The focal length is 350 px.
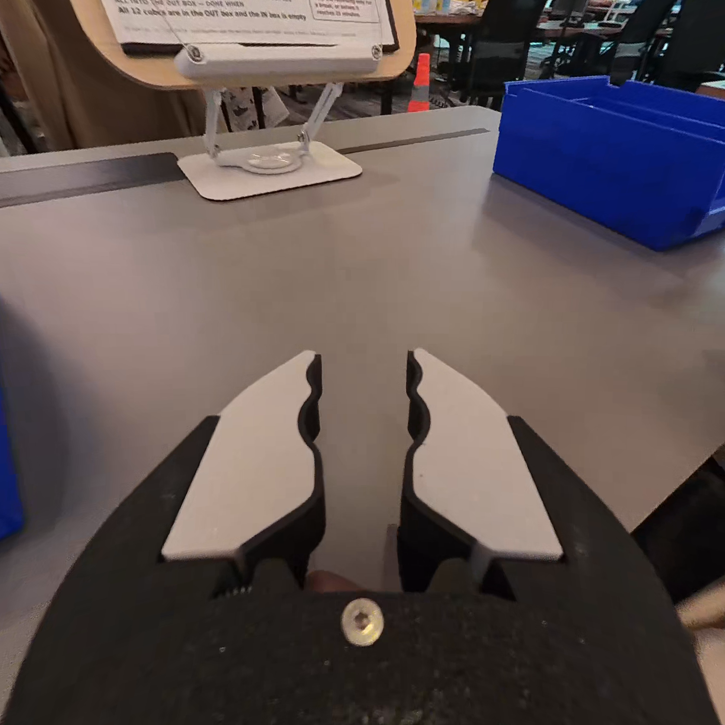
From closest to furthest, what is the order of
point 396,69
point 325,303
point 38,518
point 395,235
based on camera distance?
point 38,518 < point 325,303 < point 395,235 < point 396,69

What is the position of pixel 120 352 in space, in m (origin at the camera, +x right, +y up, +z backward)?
(-0.173, 0.006, -0.253)

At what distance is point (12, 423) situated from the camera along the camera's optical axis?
0.687 ft

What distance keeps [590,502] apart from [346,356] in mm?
200

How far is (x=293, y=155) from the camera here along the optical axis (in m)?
0.533

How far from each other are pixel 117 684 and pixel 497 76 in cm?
346.7

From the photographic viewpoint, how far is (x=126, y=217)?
0.397m

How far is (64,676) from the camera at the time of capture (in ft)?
0.149

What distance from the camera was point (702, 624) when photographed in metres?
0.236

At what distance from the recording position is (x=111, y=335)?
0.869 feet

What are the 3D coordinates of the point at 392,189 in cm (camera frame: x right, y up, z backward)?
(4.2, 23.0, -47.9)

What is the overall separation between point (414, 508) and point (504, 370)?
207mm

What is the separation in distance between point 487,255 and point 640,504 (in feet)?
0.855

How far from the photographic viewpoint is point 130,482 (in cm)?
18.6

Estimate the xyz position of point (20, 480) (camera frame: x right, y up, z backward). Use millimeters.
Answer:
(-181, -63, -185)

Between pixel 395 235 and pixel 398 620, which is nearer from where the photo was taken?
pixel 398 620

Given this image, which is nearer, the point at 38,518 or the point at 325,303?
the point at 38,518

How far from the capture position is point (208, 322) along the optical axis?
0.915 feet

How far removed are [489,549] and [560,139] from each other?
1.703ft

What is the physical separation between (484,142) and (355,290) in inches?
20.02

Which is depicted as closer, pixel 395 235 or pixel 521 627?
pixel 521 627

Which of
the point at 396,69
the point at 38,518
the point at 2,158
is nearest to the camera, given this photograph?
the point at 38,518

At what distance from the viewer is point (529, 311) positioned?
0.300m
